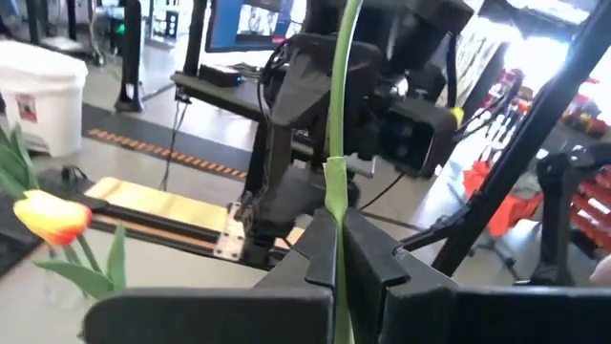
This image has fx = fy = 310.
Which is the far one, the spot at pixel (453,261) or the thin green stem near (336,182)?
spot at pixel (453,261)

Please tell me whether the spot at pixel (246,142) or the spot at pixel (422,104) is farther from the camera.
spot at pixel (246,142)

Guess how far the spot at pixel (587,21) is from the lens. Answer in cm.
40.9

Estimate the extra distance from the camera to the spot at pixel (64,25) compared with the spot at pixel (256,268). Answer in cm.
285.8

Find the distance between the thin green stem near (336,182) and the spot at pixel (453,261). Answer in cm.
58.6

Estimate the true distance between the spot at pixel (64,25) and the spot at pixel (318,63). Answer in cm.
457.6

